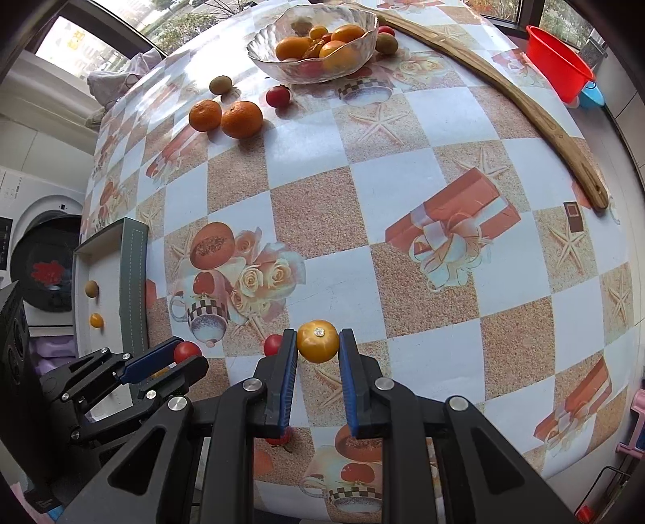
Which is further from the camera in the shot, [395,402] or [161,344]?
[161,344]

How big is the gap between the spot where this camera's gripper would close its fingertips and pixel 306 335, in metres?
0.01

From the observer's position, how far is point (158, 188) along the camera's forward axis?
24.0 centimetres

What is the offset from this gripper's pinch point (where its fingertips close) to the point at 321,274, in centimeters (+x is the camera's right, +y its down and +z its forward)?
(0.2, -3.7, 4.3)

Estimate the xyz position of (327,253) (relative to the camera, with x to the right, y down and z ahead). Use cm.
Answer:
(0.8, -1.5, 17.2)

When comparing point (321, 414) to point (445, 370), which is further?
point (321, 414)

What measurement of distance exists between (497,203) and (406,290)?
0.10 m

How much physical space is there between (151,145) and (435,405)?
407 millimetres

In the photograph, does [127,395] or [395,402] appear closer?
[395,402]

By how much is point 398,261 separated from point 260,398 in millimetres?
121

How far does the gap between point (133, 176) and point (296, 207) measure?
278 mm

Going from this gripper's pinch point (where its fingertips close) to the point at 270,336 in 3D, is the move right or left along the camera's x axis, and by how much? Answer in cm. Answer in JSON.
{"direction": "left", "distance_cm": 3.4}

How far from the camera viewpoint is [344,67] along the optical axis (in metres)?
0.16

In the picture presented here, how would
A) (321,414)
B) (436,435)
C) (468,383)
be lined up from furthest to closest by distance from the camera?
1. (321,414)
2. (468,383)
3. (436,435)

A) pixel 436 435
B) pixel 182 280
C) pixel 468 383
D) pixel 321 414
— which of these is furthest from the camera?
pixel 182 280

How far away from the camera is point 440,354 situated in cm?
14.4

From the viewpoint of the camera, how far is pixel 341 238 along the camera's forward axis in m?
0.17

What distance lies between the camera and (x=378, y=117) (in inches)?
6.63

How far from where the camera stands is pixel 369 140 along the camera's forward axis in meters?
0.17

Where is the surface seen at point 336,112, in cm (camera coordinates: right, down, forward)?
(1.7, -14.0, 18.0)

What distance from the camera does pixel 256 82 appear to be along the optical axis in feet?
0.69

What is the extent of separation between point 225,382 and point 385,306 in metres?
0.15

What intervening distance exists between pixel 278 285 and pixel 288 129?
13.8 cm

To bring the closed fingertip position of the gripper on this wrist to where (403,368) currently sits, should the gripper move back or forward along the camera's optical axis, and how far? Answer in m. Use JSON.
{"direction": "forward", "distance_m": 0.022}

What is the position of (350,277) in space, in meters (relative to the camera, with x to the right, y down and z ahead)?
(0.023, 0.002, 0.166)

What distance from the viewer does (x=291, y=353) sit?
10.1cm

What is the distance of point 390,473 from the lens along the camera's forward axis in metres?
0.04
